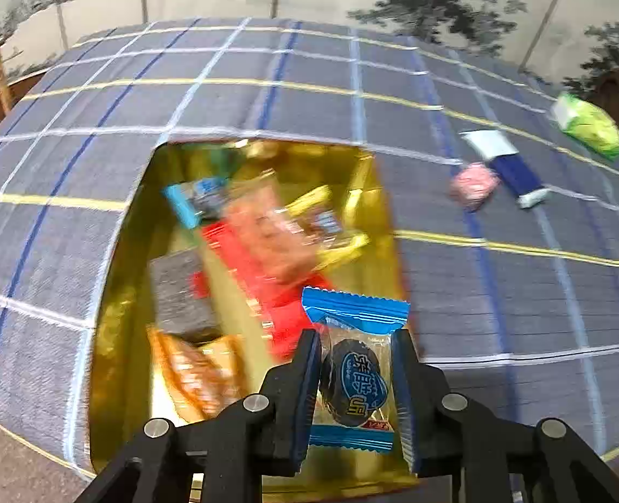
Q1. Can you tell how far pixel [488, 206] is from the camera? Answer in centimeters.
A1. approx. 30 centimeters

Q2. Say whether the blue-wrapped candy at [353, 374] is located less than 4.4 centimeters from the camera that shot this. (Y/N)
A2. N

Q3. What's the distance to the gold tin at [120, 266] from the camera position? Answer in centimeters.
A3. approx. 19 centimeters

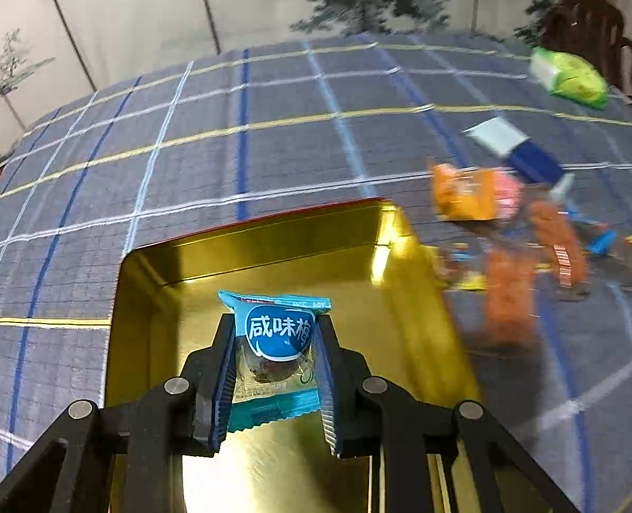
Q4. Can you tell how far the blue snack packet at [277, 352] is from the camera? Answer in centimeters.
A4. approx. 11 centimeters

Q5. Say whether pixel [524, 101] is located less than 55 centimeters from the camera that shot this. (Y/N)
A5. Y

Q6. What's the distance to pixel [412, 40] from the camera position? Answer in centimeters.
A6. approx. 48 centimeters

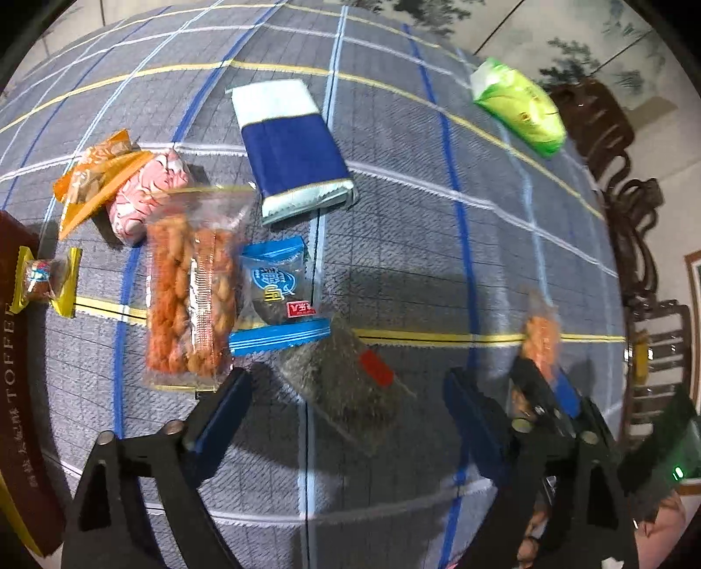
Q7. Can you tell how far the red label at [377, 369] is from the camera? Answer in centimeters.
A7. approx. 11 centimeters

Q8. Say whether the pink packet at [149, 197] is located less than 8 centimeters from the camera that shot this. (Y/N)
A8. N

Q9. What's the distance to pixel [247, 430] from the camera position? Answer in centimeters.
A9. approx. 12 centimeters

